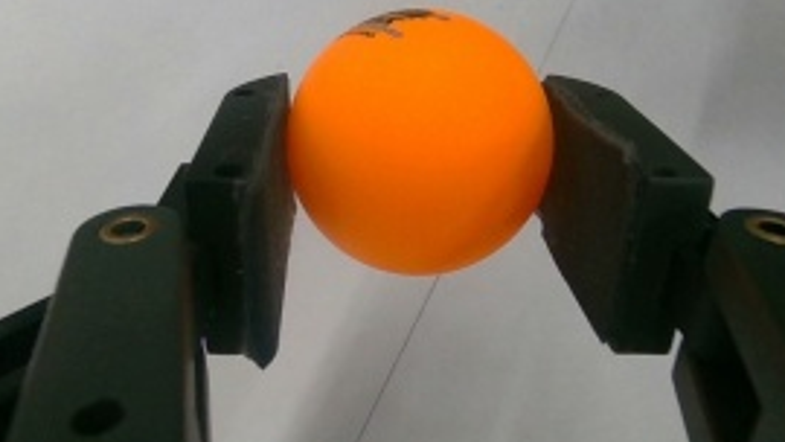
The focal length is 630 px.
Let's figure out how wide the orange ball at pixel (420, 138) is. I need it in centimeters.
3.5 cm

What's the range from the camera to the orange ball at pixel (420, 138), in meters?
0.075 m

